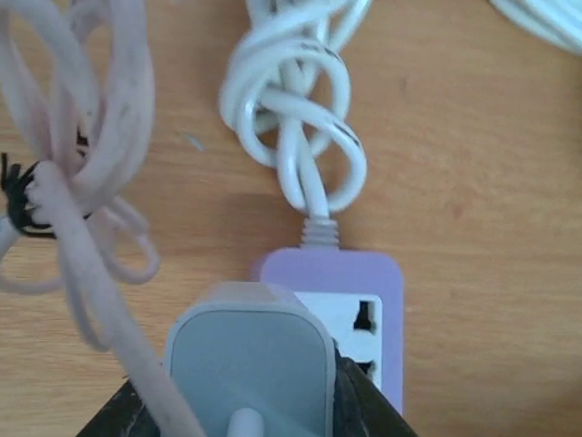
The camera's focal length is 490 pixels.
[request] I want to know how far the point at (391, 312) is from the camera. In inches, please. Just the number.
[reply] 6.6
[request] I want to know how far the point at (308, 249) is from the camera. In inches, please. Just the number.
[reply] 6.5
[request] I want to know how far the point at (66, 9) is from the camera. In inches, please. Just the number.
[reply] 7.3
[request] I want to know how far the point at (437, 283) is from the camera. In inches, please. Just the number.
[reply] 8.0
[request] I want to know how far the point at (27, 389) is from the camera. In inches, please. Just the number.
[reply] 6.6
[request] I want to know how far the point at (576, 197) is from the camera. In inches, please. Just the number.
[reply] 8.7
